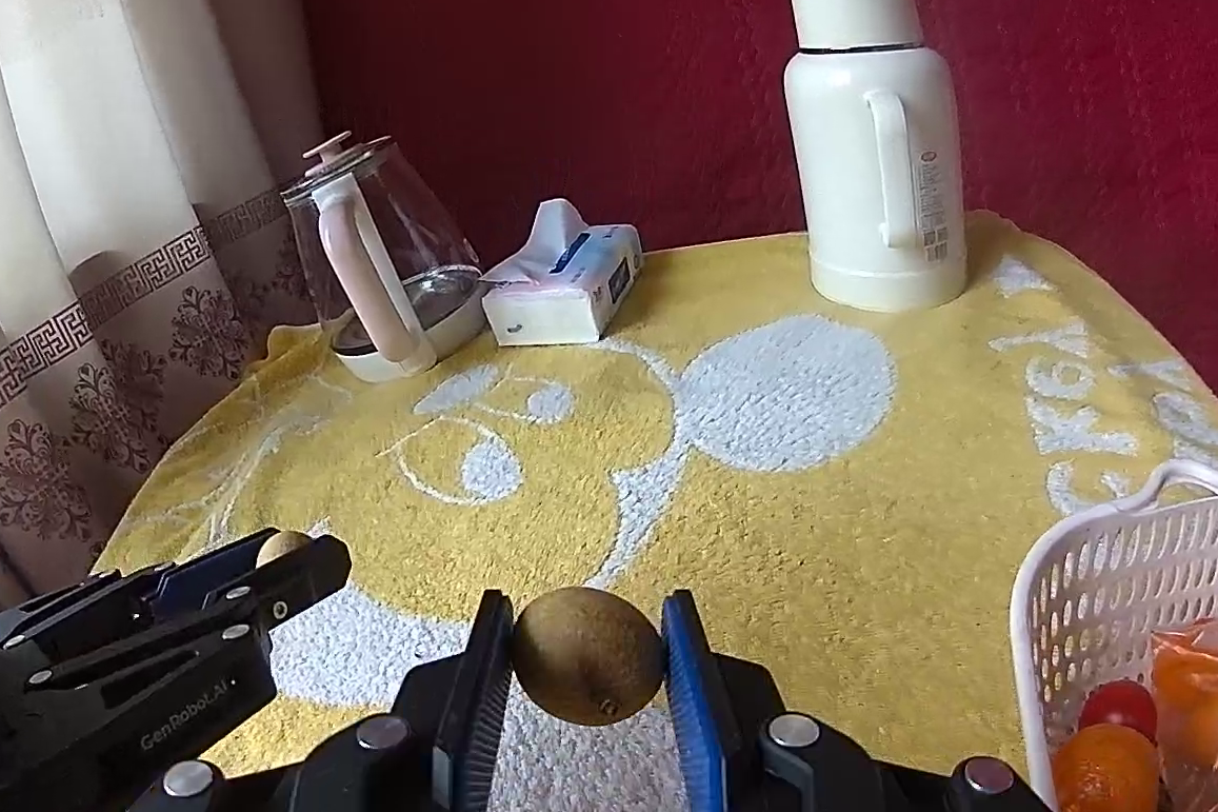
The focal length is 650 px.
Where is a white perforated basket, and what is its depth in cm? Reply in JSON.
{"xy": [1116, 560], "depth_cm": 15.1}
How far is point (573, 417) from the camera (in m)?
0.392
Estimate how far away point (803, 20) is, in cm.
34.2
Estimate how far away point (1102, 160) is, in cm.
63.7
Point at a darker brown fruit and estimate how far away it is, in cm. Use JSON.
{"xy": [586, 655], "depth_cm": 11.0}
